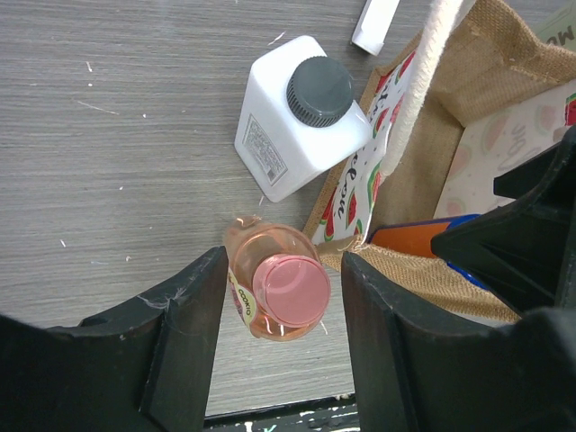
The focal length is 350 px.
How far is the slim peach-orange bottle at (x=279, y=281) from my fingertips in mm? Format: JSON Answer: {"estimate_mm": 12}
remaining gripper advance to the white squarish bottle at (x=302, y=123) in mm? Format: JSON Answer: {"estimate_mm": 82}
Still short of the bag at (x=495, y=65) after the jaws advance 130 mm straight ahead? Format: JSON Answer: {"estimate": true}
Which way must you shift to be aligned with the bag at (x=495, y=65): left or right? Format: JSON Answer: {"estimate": "right"}
